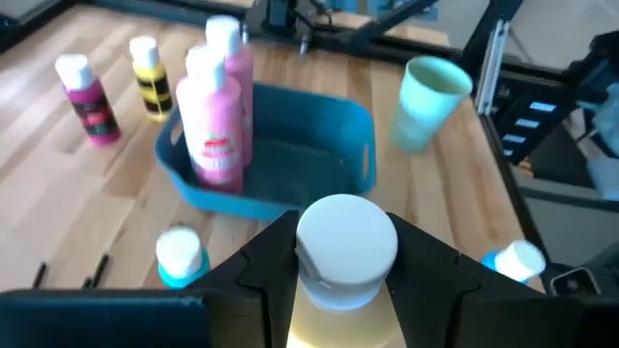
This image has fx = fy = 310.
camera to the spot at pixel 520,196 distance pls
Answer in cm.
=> 41.6 centimetres, roughly.
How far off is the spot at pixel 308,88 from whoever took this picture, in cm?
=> About 50.0 centimetres from the camera.
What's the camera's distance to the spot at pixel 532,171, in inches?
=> I'd say 68.4 inches.
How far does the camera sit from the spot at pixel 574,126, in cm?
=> Close to 209.7 centimetres.
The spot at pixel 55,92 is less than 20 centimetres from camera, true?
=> No.
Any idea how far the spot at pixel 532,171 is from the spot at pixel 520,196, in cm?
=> About 163.3 centimetres.
